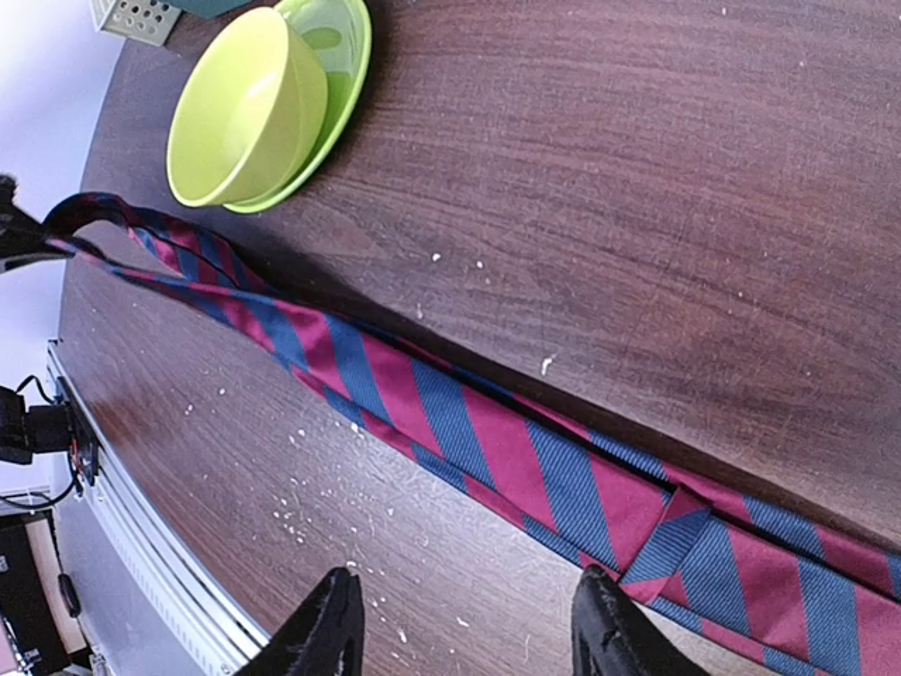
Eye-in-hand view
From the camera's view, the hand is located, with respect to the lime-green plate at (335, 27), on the right.
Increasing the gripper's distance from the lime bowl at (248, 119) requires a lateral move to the right.
